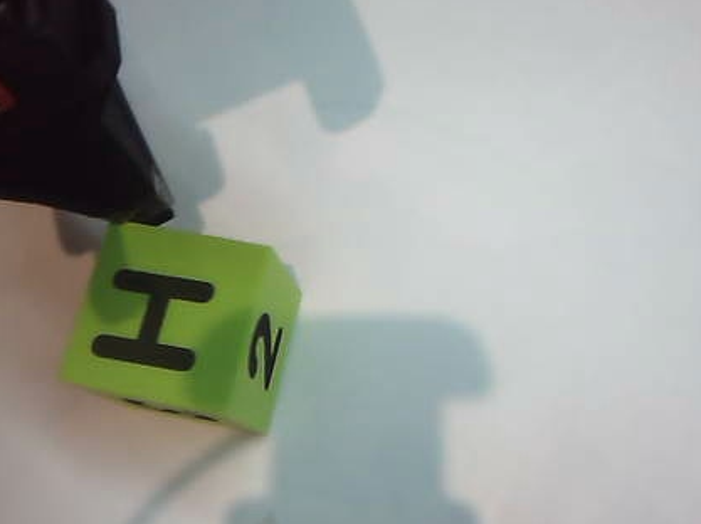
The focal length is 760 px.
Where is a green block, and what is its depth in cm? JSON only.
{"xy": [187, 316], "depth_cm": 21.6}
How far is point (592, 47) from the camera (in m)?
0.30
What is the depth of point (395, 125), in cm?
29.0
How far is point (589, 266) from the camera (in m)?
0.27
